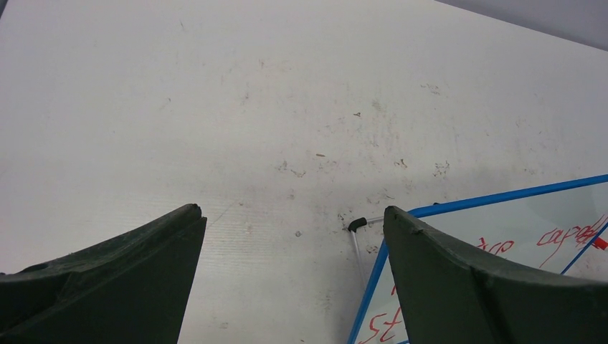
Q1. Point <384, 168> — depth, in centimeters?
A1. 44.0 centimetres

Q2. What is the distance between the camera and point <468, 14>, in centimeters?
A2. 60.3 centimetres

Q3. What's the distance to point <431, 54> from the camera position, in centimeters?
A3. 54.0 centimetres

Q4. How distant is point <13, 188> from point <130, 190>, in centimeters?
A4. 10.6 centimetres

Q5. Determine whether point <44, 165> or point <601, 240> is closer to the camera.
A5. Point <44, 165>

Q6. Compute the depth of point <130, 190> in camera coordinates. Report lengths in centimeters.
A6. 34.0 centimetres

